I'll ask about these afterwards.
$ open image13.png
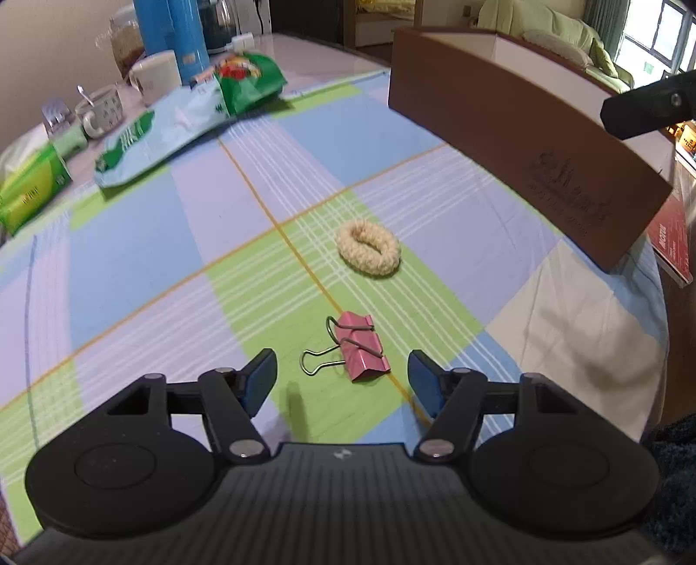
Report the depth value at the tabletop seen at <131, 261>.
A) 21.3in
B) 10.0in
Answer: B
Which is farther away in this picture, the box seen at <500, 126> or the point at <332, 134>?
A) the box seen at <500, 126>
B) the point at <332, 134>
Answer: B
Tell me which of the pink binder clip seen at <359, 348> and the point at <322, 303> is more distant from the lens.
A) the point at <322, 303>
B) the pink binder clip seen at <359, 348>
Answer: A
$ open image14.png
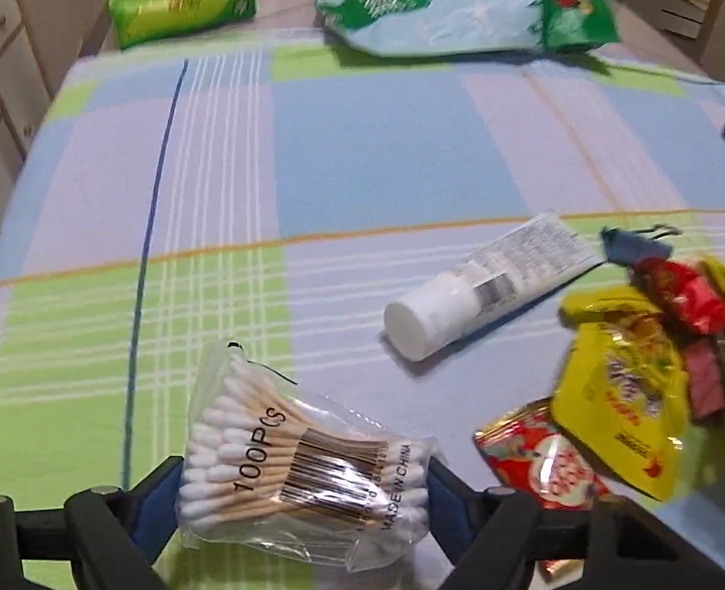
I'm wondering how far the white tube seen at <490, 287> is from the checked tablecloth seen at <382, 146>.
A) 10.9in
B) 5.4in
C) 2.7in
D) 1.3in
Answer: B
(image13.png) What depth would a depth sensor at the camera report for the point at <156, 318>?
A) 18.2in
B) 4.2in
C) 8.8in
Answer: C
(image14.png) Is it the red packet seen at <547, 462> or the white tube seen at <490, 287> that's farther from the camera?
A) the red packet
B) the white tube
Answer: B
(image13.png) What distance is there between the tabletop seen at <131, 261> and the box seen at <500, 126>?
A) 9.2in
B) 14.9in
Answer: B
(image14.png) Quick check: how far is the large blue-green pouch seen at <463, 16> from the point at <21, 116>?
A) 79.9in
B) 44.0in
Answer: B
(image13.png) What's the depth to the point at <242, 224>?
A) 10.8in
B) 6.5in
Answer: A
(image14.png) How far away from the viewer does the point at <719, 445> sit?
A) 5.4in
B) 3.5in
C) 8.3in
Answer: C
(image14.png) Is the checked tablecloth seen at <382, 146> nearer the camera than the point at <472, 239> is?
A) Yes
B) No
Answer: B
